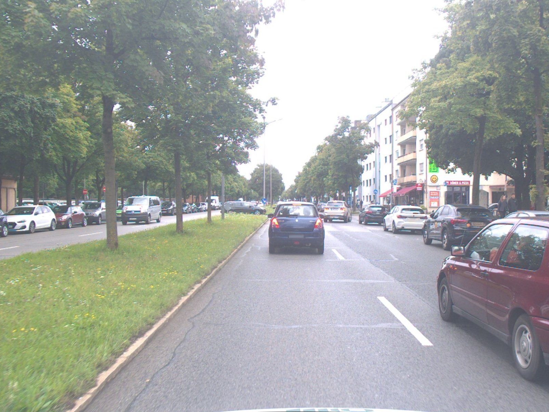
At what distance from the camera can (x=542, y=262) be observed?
207 inches

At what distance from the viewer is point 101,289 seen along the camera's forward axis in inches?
314

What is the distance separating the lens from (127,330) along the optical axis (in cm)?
575

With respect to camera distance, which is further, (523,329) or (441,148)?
(441,148)

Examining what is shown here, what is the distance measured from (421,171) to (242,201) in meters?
24.5

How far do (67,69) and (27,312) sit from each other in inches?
234

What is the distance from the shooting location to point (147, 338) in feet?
19.4

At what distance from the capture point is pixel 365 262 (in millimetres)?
14530

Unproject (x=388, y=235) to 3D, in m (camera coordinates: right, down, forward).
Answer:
(5.57, 1.39, 26.91)

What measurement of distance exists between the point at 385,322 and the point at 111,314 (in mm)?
3359

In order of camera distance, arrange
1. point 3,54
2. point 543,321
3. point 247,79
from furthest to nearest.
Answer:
1. point 247,79
2. point 3,54
3. point 543,321

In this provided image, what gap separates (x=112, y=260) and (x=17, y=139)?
2380 centimetres

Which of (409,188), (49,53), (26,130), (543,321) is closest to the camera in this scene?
(543,321)

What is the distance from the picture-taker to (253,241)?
21.3 metres

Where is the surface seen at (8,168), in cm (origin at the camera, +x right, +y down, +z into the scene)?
(-2203, -296, 4704)

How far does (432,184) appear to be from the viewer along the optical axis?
6419cm

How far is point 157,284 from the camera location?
866cm

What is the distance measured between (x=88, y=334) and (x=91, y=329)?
0.85ft

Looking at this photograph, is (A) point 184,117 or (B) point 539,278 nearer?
(B) point 539,278

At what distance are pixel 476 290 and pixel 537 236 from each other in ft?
3.52

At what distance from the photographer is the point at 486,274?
5.88 metres

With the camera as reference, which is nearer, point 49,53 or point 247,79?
point 49,53

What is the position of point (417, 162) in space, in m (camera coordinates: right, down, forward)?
(18.03, -5.26, 69.29)
